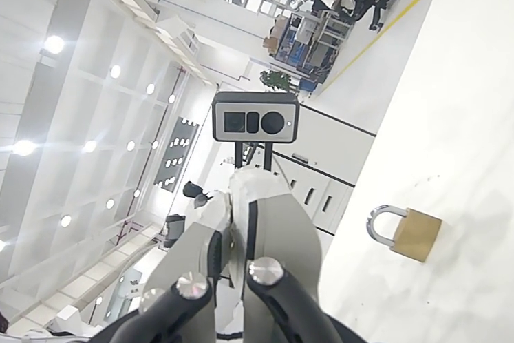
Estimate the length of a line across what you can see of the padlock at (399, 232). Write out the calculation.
Physical size ≈ 4.1 cm
Edge pixels: (393, 250), (409, 209)
Size in pixels = √((409 − 393)² + (250 − 209)²) = 44 px
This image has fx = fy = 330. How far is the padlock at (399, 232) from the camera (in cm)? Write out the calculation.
Distance = focal length × physical size ÷ size in pixels = 330 × 4.1 ÷ 44 = 30.7 cm
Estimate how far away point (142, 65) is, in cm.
561.0
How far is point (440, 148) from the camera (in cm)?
34.5
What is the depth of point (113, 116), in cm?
542.8
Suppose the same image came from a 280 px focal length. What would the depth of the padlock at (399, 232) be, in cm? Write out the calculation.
Distance = focal length × physical size ÷ size in pixels = 280 × 4.1 ÷ 44 = 26.1 cm
